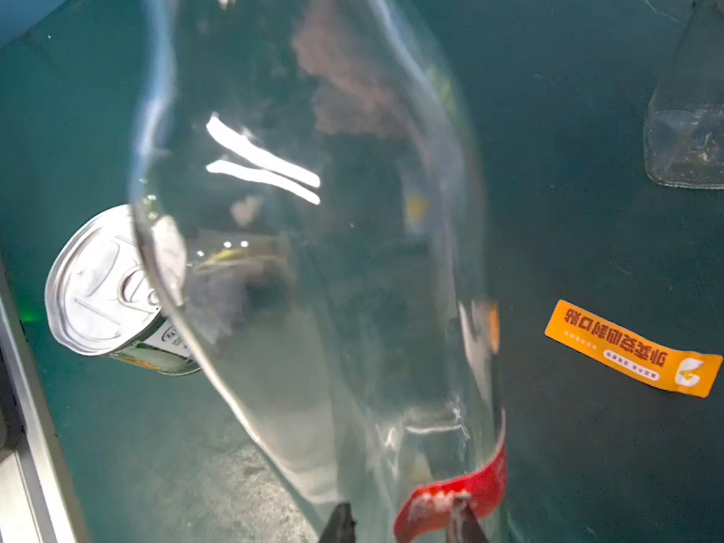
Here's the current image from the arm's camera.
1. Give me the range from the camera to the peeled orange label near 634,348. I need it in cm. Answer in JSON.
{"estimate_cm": 21.0}
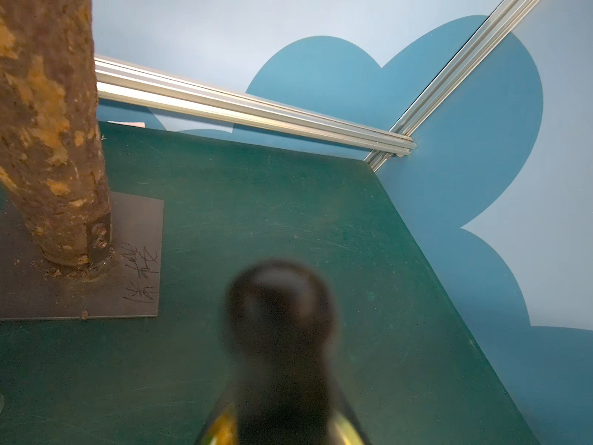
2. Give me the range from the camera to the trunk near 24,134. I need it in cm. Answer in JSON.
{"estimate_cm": 11.2}
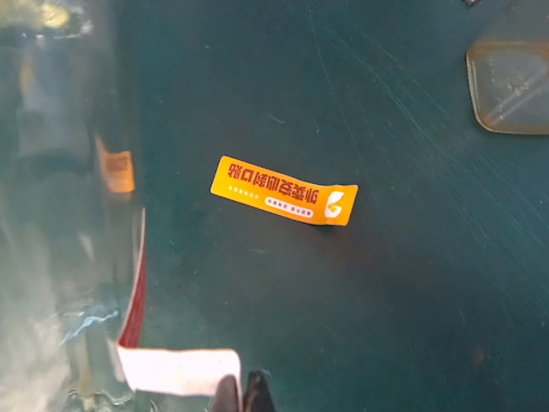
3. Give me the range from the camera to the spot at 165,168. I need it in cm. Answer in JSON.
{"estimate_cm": 23.7}
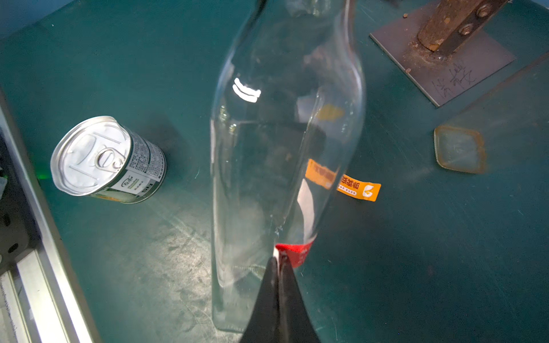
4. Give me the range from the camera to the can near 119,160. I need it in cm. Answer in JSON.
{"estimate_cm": 19.3}
